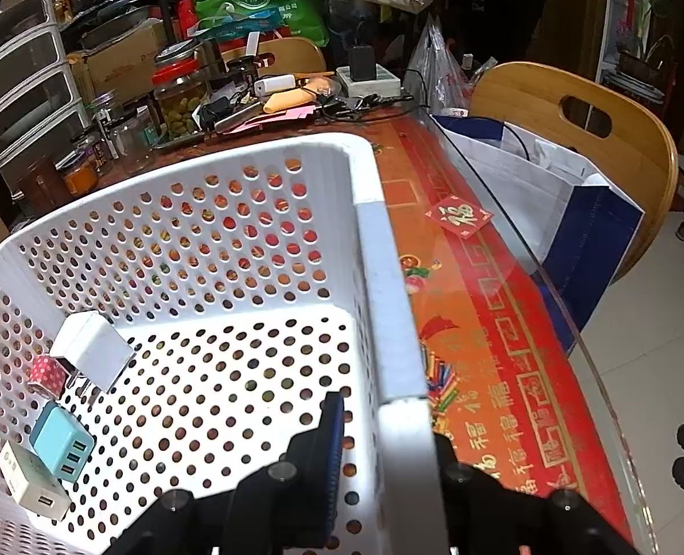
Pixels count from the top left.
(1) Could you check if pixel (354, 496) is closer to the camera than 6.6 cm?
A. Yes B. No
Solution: B
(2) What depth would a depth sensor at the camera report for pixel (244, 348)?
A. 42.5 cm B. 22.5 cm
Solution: B
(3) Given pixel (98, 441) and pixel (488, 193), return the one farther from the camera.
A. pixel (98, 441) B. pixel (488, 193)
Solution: B
